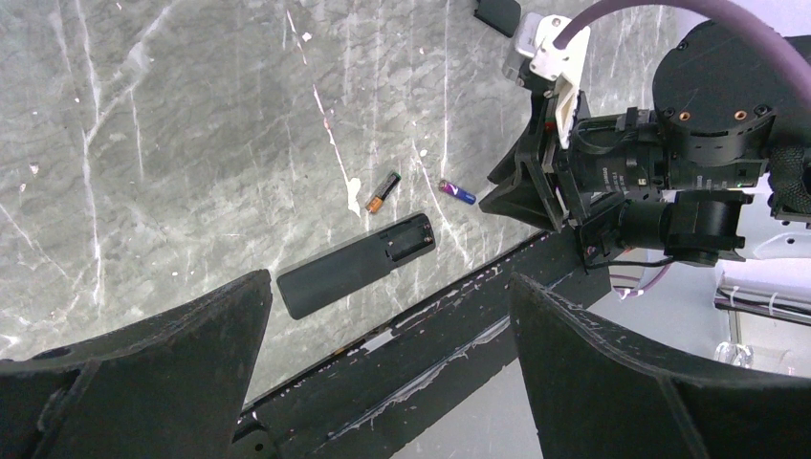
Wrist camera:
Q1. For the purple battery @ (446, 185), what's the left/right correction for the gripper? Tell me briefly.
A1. Probably 4.5 centimetres right.

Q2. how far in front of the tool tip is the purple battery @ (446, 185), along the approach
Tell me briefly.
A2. Still 21.3 centimetres.

